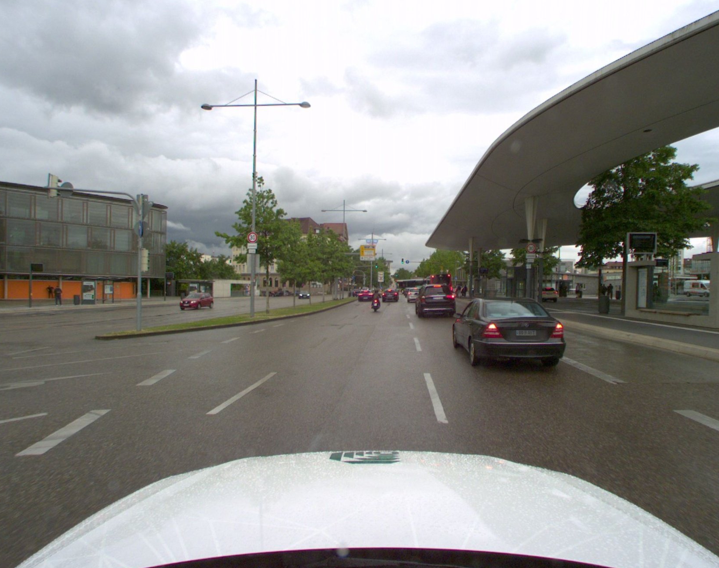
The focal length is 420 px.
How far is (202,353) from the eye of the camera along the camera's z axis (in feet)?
35.7

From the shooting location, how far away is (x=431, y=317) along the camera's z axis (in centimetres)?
2299

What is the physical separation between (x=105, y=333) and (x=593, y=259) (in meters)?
23.0

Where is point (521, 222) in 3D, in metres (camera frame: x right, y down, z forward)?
(14.24, -5.29, 37.26)

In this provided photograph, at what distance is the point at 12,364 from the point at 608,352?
13658mm

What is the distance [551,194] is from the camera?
1065 inches

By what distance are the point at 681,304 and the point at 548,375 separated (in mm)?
30434

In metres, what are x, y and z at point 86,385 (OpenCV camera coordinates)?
(-4.68, 1.71, 7.19)

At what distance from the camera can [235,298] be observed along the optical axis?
67.7m

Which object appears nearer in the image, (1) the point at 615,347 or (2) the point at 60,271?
(1) the point at 615,347

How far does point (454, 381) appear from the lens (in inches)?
290

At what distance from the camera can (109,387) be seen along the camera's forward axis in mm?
7108

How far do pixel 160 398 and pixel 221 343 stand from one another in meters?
6.62

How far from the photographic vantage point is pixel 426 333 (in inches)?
593

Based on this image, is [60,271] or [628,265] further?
[60,271]

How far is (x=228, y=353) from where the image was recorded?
11.0m

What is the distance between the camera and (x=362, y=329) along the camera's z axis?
56.8 feet

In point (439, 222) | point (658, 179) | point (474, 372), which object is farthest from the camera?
point (439, 222)

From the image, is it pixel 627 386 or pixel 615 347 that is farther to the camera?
pixel 615 347

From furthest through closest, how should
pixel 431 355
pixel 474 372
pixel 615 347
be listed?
pixel 615 347 > pixel 431 355 > pixel 474 372

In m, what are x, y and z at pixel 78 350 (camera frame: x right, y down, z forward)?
(-7.82, 1.84, 11.69)

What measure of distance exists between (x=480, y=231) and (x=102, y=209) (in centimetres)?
4833

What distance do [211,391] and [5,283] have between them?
195 ft
